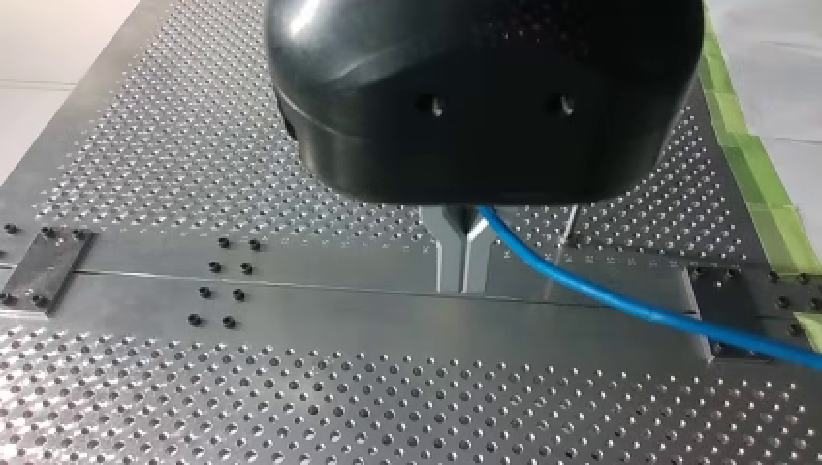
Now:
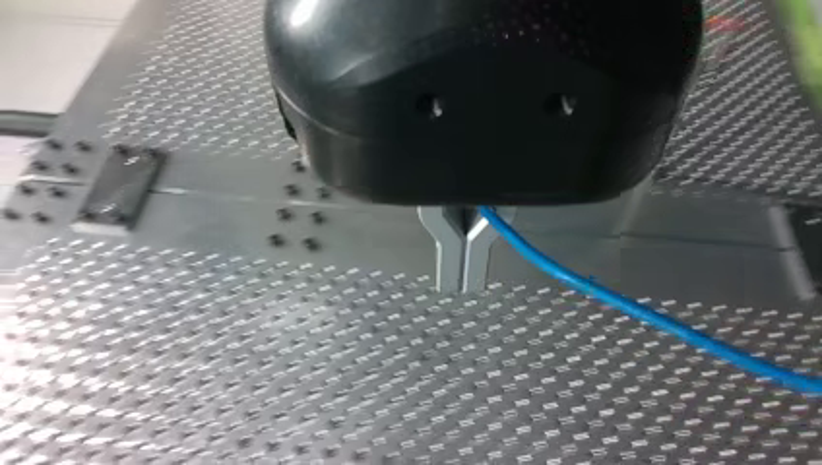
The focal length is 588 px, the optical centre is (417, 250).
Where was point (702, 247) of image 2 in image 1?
[615, 312]
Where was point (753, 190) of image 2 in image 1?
[663, 254]
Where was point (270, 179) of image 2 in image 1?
[195, 256]
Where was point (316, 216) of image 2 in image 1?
[240, 292]
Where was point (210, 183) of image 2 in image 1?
[135, 262]
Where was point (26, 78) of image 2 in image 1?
out of view
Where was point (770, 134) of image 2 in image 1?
[680, 198]
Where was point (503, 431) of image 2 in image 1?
out of view
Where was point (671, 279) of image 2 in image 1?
[584, 346]
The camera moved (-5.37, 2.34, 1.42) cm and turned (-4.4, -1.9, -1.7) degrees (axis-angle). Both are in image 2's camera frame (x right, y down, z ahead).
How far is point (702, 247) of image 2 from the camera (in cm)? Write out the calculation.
In image 1: (615, 312)
Lens distortion: small
Without the rotation = (615, 312) rotated by (4.4, 1.9, 1.7) degrees = (635, 273)
Parallax in x = 635 - 702 = -67 px
Pixels from centre = 635 - 417 = 218 px
Depth = (focal length * move right - pixels from centre * move ahead) / parallax = (588 * (-5.37) - 218 * 1.42) / (-67) = (-3157.56 - 309.56) / (-67) = -3467.12 / (-67) = 51.7 cm
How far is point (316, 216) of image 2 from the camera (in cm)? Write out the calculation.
In image 1: (240, 292)
Lens distortion: small
Without the rotation = (240, 292) rotated by (4.4, 1.9, 1.7) degrees = (261, 242)
Parallax in x = 261 - 316 = -55 px
Pixels from centre = 261 - 417 = -156 px
Depth = (focal length * move right - pixels from centre * move ahead) / parallax = (588 * (-5.37) - (-156) * 1.42) / (-55) = (-3157.56 - (-221.52)) / (-55) = -2936.04 / (-55) = 53.4 cm
